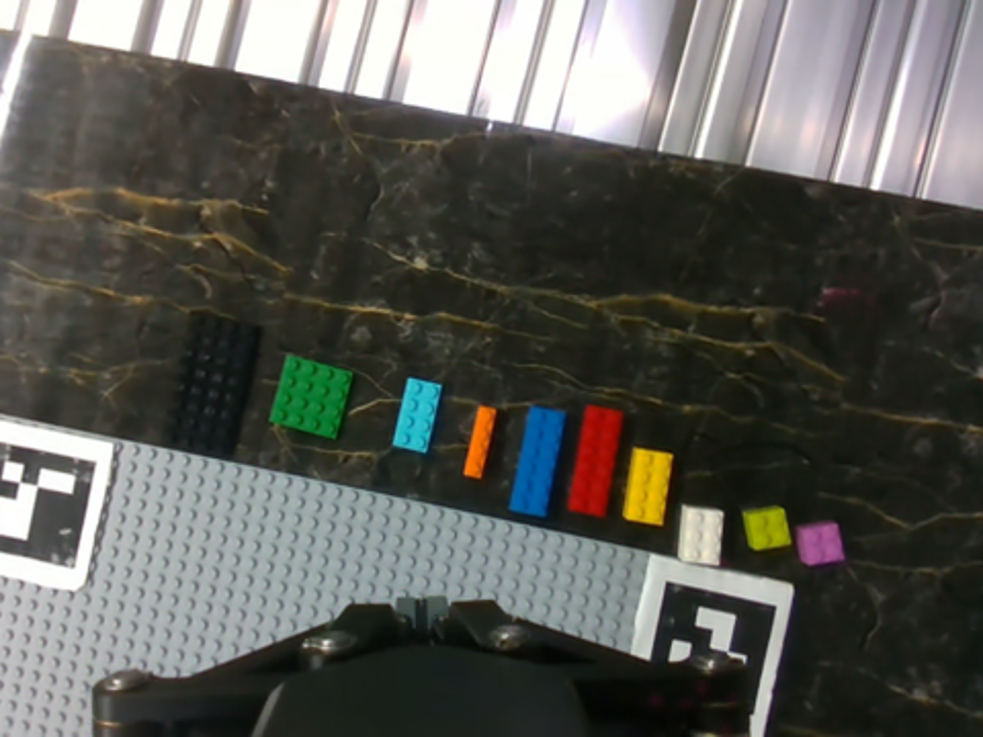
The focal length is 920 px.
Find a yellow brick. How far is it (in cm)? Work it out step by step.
Pixel: (652, 463)
Edges: (643, 523), (652, 452)
Size in pixels = sqrt((652 - 643)^2 + (523 - 452)^2) = 72 px
Actual size ≈ 3.2 cm
Distance from the camera = focal length * actual size / size in pixels = 920 * 3.2 / 72 = 40.9 cm
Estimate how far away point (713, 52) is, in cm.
42.5
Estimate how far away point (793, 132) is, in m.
0.422
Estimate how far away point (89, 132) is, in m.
0.432
